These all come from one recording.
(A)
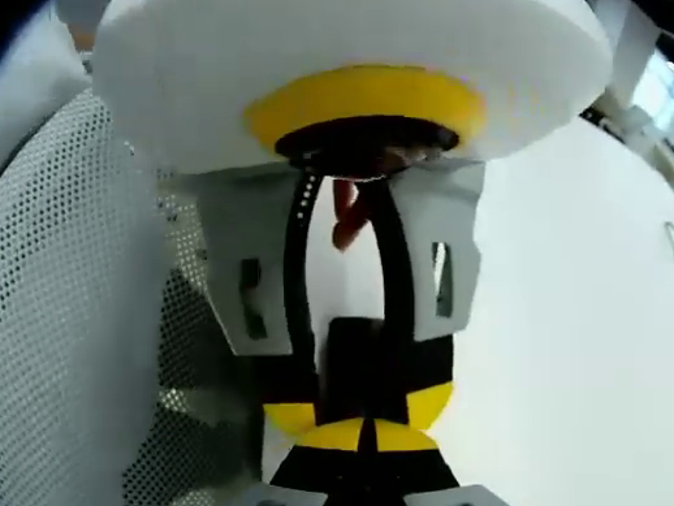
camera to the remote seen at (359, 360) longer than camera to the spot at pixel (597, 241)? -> no
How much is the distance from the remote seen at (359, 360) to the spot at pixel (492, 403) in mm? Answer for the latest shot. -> 86 mm
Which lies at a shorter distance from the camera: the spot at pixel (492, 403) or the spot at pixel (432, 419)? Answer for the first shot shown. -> the spot at pixel (432, 419)
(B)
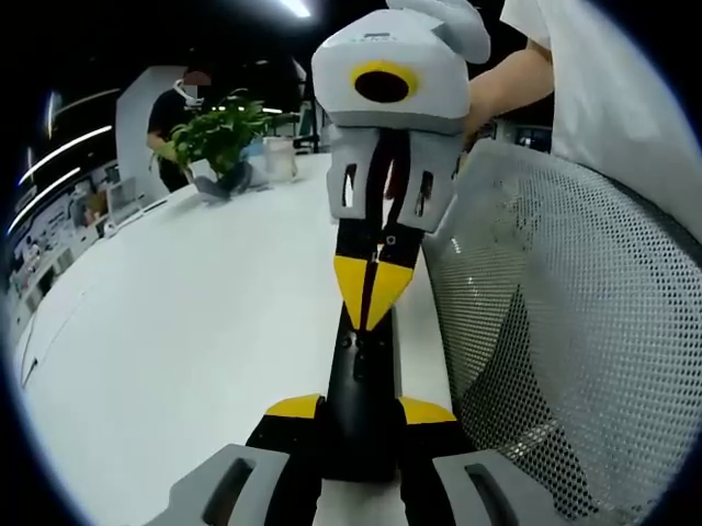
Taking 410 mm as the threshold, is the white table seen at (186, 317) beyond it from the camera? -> no
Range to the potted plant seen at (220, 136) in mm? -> 432 mm
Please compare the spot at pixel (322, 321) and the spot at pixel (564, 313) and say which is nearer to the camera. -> the spot at pixel (564, 313)
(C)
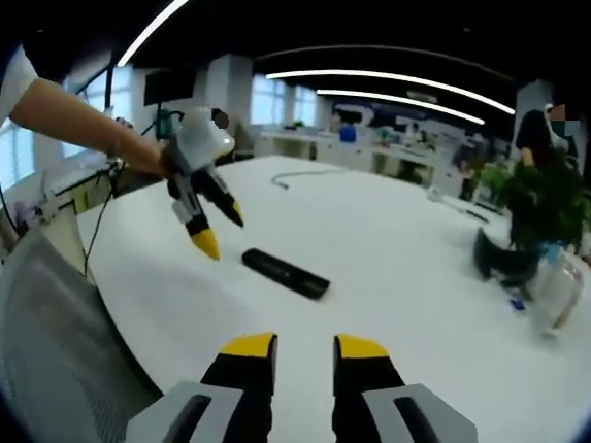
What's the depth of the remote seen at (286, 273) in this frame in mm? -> 314 mm
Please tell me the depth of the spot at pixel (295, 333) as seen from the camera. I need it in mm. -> 233 mm
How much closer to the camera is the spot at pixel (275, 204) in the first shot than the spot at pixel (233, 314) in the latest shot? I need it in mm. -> 181 mm
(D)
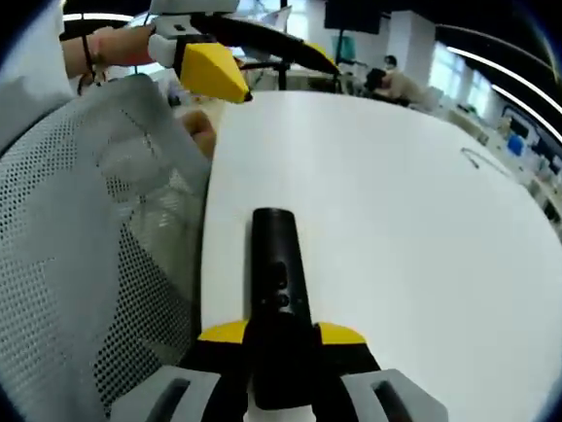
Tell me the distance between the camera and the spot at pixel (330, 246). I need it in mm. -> 168 mm
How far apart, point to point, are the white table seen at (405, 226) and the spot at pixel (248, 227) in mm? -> 161 mm
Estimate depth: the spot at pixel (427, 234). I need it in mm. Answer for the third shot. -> 490 mm
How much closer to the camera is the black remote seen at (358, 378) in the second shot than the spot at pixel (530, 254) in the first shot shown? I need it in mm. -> 72 mm
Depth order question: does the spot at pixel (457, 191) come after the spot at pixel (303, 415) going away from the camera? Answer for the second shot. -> yes
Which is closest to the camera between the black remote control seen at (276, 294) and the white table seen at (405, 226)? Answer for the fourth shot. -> the black remote control
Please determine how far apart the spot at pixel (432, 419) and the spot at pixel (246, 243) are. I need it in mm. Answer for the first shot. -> 96 mm
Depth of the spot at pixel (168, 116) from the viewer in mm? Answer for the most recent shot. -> 191 mm
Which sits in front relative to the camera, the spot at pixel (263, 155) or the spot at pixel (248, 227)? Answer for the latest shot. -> the spot at pixel (248, 227)
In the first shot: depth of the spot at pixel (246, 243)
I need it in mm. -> 73 mm
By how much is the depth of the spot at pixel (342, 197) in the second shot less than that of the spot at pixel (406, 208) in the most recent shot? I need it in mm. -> 82 mm
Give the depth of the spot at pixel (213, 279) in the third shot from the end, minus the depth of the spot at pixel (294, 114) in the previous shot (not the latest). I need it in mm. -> -5306 mm
